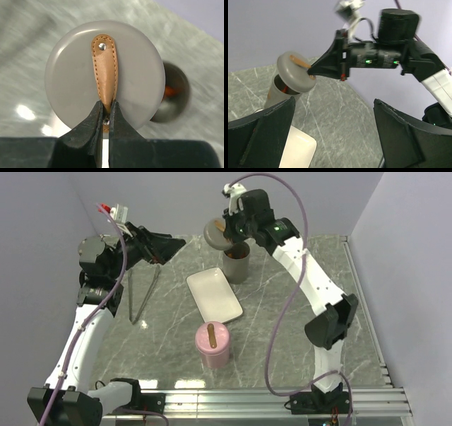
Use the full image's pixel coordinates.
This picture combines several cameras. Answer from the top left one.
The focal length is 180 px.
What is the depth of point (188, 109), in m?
0.435
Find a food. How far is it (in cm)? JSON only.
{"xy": [169, 91], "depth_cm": 37.5}
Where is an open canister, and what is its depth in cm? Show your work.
Pixel: (179, 100)
Endpoints: (167, 122), (179, 68)
Size in the image = √((179 - 167)² + (122 - 68)²) = 55 px
True size ≈ 9.3 cm
Depth = focal length · true size / size in the image = 180 · 9.3 / 55 = 30.4 cm
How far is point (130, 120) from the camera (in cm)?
15.6
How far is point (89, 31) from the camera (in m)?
0.144
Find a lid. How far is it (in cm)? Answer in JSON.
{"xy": [70, 79], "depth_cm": 15.1}
